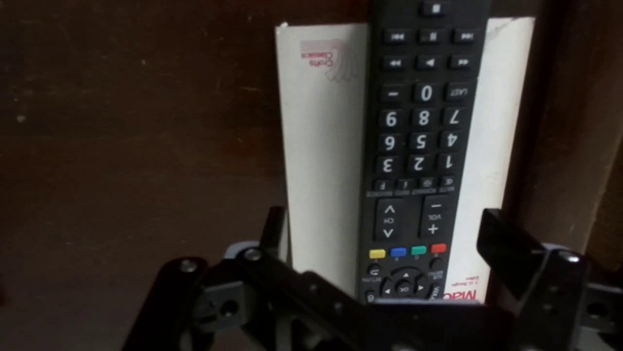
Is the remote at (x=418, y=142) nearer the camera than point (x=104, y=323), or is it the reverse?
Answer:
remote at (x=418, y=142)
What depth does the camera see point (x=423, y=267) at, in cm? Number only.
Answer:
18.5
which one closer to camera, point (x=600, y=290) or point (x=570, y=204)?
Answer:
point (x=600, y=290)
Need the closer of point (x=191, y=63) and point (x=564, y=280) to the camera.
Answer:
point (x=564, y=280)
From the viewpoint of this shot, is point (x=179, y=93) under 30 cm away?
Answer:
yes
